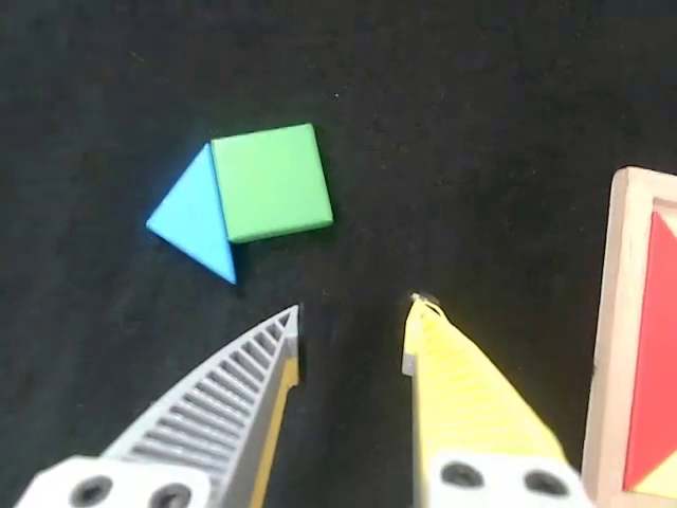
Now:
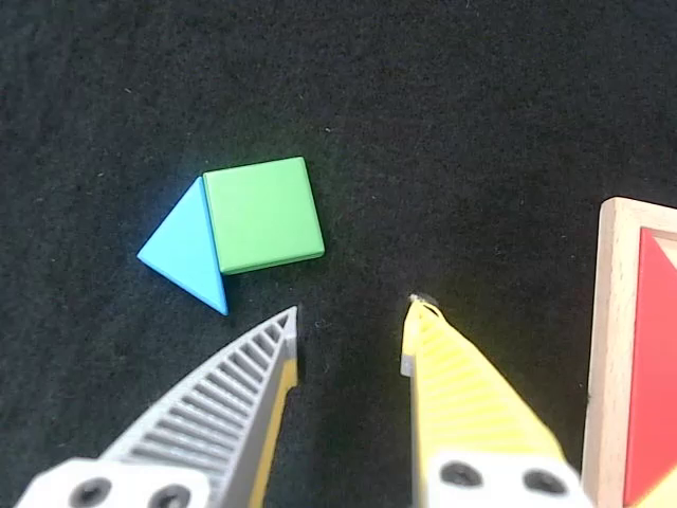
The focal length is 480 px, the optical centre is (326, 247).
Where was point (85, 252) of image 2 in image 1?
[94, 220]
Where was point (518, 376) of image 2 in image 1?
[525, 348]
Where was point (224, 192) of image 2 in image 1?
[232, 160]
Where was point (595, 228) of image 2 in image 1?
[606, 200]
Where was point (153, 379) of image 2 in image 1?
[163, 345]
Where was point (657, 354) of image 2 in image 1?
[665, 327]
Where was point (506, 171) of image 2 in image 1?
[518, 143]
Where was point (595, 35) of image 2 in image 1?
[612, 3]
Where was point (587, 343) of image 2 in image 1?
[595, 316]
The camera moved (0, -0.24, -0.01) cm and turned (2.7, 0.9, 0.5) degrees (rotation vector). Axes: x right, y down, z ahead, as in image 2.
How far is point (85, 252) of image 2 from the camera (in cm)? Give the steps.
In image 1: (94, 220)
Lens distortion: small
Without the rotation = (94, 220) rotated by (-2.7, -0.9, -0.5) degrees = (85, 245)
Shift in y = 245 - 252 = -7 px, too small to triangulate
Depth by eye ~ 16.0 cm
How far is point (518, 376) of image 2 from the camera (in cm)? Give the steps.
In image 1: (525, 348)
Lens distortion: small
Without the rotation = (525, 348) rotated by (-2.7, -0.9, -0.5) degrees = (519, 369)
Shift in y = 369 - 376 = -7 px, too small to triangulate
Depth by eye ~ 16.8 cm
